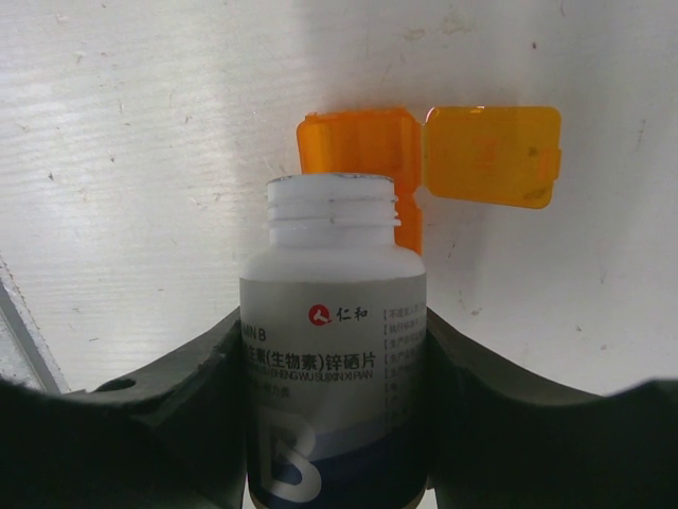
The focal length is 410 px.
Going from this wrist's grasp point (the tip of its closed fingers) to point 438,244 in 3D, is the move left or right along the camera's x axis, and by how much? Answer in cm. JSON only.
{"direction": "right", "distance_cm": 4.2}

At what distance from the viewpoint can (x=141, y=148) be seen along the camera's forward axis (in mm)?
160

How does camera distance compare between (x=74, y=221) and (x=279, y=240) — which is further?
(x=74, y=221)

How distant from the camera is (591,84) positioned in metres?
0.140

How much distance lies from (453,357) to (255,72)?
0.117 meters

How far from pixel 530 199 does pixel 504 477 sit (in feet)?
0.260

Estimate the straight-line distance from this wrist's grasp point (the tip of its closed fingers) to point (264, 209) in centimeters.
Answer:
5.1

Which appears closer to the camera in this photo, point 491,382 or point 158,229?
point 491,382

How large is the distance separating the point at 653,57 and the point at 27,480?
186mm

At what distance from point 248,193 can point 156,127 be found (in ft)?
0.138

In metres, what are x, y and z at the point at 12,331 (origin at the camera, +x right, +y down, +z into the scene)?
(-0.169, 0.038, 0.209)

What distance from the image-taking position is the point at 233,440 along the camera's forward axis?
0.101 m

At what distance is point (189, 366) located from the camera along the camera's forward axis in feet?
0.278

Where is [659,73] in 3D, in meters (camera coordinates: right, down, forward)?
(0.107, -0.062, 0.137)

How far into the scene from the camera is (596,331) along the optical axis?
18.3cm

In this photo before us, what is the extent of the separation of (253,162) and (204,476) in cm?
11.3

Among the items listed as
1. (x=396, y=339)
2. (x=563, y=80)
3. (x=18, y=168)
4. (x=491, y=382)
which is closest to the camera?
(x=491, y=382)

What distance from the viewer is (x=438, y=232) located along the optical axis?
0.551 feet

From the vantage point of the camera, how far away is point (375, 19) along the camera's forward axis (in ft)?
0.445

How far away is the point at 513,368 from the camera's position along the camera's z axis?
85 millimetres

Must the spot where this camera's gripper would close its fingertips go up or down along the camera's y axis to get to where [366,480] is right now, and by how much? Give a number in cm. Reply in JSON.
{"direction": "down", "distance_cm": 3.4}

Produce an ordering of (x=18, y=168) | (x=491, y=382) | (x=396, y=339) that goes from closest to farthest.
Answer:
(x=491, y=382)
(x=396, y=339)
(x=18, y=168)

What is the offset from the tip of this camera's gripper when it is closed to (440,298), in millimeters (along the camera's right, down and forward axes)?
(45, 0, 32)

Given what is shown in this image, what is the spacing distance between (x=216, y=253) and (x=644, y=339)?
0.195m

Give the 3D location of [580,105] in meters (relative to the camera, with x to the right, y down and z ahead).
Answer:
(0.084, -0.053, 0.143)

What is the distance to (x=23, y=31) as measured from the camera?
144 millimetres

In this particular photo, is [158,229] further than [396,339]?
Yes
